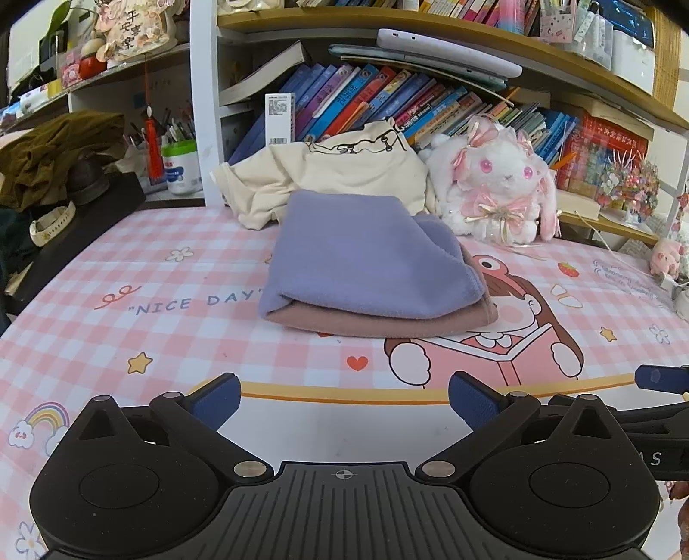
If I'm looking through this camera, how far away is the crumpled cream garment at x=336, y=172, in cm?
45.4 cm

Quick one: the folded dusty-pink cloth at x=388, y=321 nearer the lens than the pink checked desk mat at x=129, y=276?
yes

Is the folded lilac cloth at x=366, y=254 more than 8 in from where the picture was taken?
yes

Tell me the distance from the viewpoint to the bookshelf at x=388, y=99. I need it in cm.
46.1 cm

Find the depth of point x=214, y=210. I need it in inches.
19.6 in

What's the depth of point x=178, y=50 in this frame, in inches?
15.3 in

